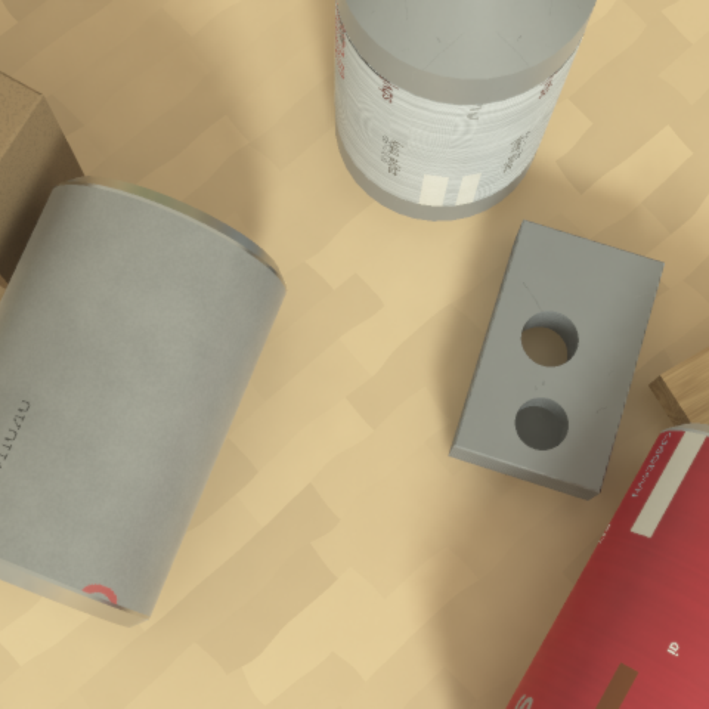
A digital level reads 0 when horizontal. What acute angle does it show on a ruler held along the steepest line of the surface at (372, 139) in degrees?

90 deg

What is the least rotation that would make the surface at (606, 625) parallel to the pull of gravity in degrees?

44 deg

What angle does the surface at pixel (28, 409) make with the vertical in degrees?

78 deg

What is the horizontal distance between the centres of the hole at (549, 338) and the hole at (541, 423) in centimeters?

3cm

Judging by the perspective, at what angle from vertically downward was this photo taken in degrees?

13 deg

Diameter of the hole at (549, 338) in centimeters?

2cm

